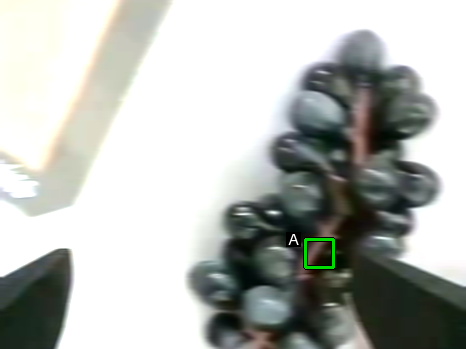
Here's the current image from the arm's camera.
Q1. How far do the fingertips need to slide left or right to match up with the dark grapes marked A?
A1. From here, 41 millimetres right.

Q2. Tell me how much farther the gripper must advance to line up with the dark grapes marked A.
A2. Looks like 36 millimetres.

